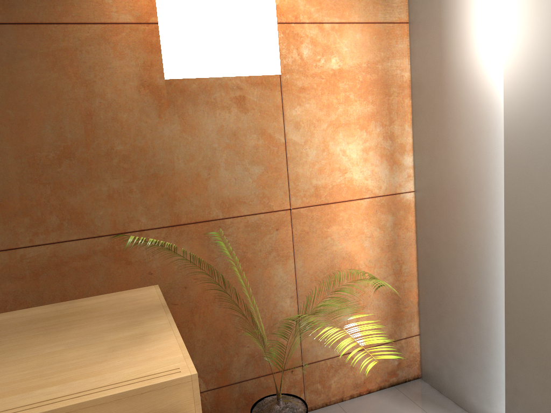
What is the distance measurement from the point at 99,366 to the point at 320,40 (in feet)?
6.25

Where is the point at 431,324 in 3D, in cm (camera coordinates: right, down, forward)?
(94, 71, 288)

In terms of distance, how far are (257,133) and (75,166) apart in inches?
35.3

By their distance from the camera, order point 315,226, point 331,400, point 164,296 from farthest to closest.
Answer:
point 331,400 → point 315,226 → point 164,296

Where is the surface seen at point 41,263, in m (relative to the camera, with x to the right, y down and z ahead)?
(-1.08, 0.26, 2.20)

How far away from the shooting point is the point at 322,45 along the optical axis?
255 centimetres

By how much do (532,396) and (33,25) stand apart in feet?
8.89

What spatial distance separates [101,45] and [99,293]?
45.8 inches

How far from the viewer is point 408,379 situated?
9.94 feet

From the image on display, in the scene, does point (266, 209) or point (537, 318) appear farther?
point (266, 209)

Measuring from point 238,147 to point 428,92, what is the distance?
110 centimetres

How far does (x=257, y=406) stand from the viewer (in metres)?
2.43

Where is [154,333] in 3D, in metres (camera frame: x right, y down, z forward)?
(-0.46, 0.48, 1.80)

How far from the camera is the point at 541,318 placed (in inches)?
78.5

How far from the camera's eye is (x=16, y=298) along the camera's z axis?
2.18 m

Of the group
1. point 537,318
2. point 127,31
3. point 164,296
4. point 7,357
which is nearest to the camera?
point 7,357

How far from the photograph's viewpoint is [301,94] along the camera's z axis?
8.35 ft

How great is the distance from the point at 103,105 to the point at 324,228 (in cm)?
132

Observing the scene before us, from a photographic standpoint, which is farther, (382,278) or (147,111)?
(382,278)

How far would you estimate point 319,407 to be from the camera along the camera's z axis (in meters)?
2.82

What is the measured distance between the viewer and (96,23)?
7.08ft

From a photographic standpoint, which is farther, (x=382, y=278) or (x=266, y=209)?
(x=382, y=278)

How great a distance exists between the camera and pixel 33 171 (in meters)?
2.14
